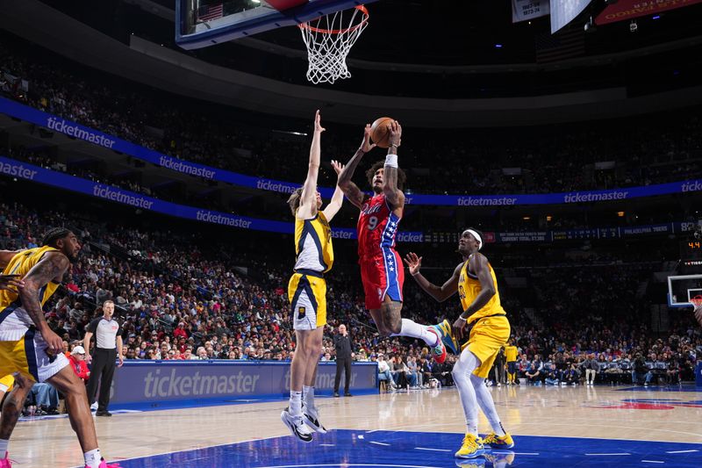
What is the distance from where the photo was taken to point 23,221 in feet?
70.5

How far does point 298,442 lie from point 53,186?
20988 millimetres

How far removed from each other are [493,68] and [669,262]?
14645 millimetres

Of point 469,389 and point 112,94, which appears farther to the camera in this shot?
point 112,94

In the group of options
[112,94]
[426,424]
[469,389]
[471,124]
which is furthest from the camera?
[471,124]

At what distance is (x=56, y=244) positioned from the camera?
506 cm

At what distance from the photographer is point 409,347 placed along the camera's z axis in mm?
30141

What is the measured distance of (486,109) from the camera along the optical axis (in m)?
37.3

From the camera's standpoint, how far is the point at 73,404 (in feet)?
15.6

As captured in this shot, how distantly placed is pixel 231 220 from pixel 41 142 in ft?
29.5

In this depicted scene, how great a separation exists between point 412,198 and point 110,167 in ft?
51.1

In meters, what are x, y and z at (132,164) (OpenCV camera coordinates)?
(-9.90, -3.14, 29.38)

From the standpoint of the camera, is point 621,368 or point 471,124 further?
point 471,124

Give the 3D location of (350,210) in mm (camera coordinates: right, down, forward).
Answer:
(-25, -1337, 36656)

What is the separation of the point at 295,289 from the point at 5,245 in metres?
14.4

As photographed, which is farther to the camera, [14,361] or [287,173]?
[287,173]

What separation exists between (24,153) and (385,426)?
20577 millimetres

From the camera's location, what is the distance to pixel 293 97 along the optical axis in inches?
1344

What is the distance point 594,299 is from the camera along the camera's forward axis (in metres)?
35.8

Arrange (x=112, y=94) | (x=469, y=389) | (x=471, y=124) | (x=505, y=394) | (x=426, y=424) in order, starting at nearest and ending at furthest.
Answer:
1. (x=469, y=389)
2. (x=426, y=424)
3. (x=505, y=394)
4. (x=112, y=94)
5. (x=471, y=124)

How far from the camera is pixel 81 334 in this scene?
1636cm

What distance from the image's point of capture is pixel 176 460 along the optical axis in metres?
6.07

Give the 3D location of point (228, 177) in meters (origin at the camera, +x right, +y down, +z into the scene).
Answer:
(-5.85, -2.68, 31.05)
